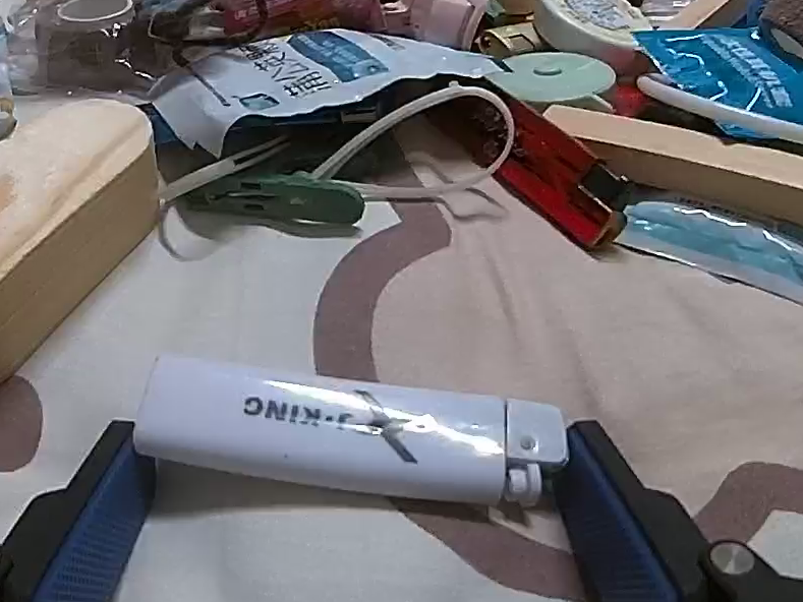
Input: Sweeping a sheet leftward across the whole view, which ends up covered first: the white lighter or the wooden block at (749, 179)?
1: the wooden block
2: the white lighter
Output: 1
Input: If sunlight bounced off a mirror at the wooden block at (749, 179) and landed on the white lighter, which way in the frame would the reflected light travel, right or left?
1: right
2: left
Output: 2
